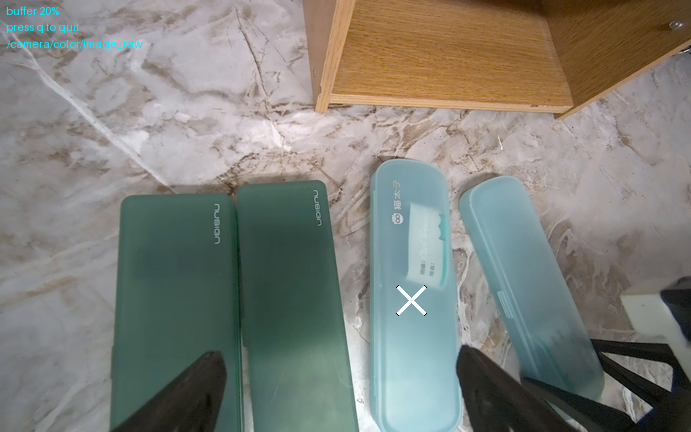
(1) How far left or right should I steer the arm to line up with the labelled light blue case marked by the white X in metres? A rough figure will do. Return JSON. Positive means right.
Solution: {"right_m": 0.06}
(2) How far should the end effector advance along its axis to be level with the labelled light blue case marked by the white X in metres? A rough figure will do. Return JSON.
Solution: {"value_m": 0.09}
